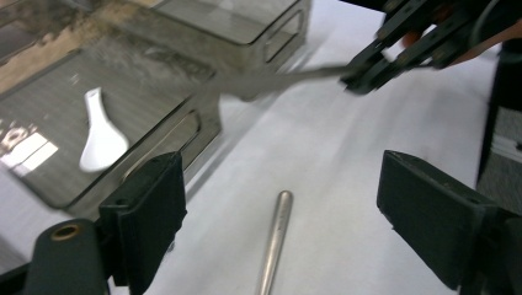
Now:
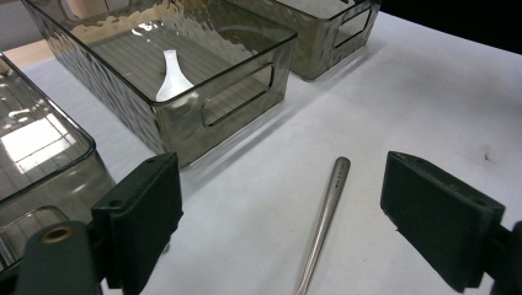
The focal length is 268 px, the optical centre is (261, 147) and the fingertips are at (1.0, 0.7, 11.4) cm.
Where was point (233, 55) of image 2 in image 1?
[161, 85]
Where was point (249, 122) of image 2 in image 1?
[188, 165]
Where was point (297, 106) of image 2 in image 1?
[237, 135]
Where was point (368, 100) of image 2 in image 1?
[311, 113]
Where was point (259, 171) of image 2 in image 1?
[200, 224]
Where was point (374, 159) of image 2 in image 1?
[318, 186]
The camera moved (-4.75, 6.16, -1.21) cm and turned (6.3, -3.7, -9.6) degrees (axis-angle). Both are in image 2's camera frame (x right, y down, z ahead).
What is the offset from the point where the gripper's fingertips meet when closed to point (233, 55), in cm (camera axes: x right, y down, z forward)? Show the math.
Same point in image 1: (161, 85)
Lens distortion: small
Corrected for the turn = (161, 85) rotated by (-6.3, 3.7, 9.6) degrees = (191, 103)
Parallax in y = 103 - 55 = 48 px
Pixels from centre = 103 - 147 = -44 px
Depth = (focal length × move down - pixels from centre × move ahead) / parallax = (268 × 6.16 - (-44) × (-1.21)) / 48 = (1650.88 - 53.24) / 48 = 1597.64 / 48 = 33.3 cm
Right of the camera = (x - centre x) × depth / focal length = (233 - 261) × 33.3 / 268 = -3.5 cm
Down from the camera = (y - centre y) × depth / focal length = (55 - 147) × 33.3 / 268 = -11.4 cm
From the fingertips = (right, down, depth) - fingertips = (-3.5, -11.4, 33.3) - (1.0, 0.7, 11.4) = (-4.5, -12.1, 21.9) cm
Between the fingers? no
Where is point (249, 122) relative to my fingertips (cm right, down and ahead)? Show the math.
Same point in image 1: (188, 165)
Lens distortion: small
Corrected for the turn = (188, 165) rotated by (-6.3, 3.7, 9.6) degrees = (201, 183)
Parallax in y = 183 - 122 = 61 px
Pixels from centre = 183 - 147 = 36 px
Depth = (focal length × move down - pixels from centre × move ahead) / parallax = (268 × 6.16 - 36 × (-1.21)) / 61 = (1650.88 - (-43.56)) / 61 = 1694.44 / 61 = 27.8 cm
Right of the camera = (x - centre x) × depth / focal length = (249 - 261) × 27.8 / 268 = -1.2 cm
Down from the camera = (y - centre y) × depth / focal length = (122 - 147) × 27.8 / 268 = -2.6 cm
From the fingertips = (right, down, depth) - fingertips = (-1.2, -2.6, 27.8) - (1.0, 0.7, 11.4) = (-2.2, -3.3, 16.4) cm
Between the fingers? no
